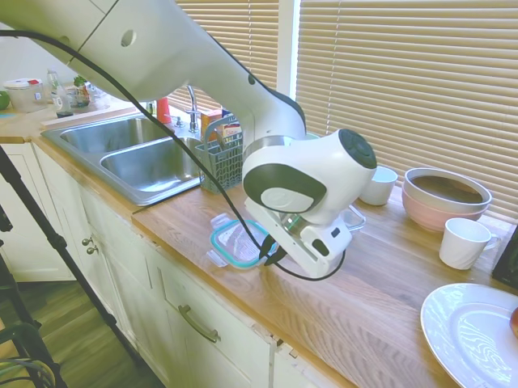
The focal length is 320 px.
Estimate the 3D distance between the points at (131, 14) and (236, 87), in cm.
18.6
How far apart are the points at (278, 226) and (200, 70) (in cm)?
30.1
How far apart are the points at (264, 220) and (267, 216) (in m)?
0.014
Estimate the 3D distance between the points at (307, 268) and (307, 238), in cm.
8.5
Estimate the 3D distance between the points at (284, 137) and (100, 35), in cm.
23.3
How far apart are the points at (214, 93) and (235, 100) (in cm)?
3.2
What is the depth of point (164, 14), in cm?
26.5
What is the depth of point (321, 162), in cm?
39.4
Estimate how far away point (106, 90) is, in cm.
29.2
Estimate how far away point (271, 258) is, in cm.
62.2
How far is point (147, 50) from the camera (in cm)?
26.1
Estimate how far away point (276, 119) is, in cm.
43.4
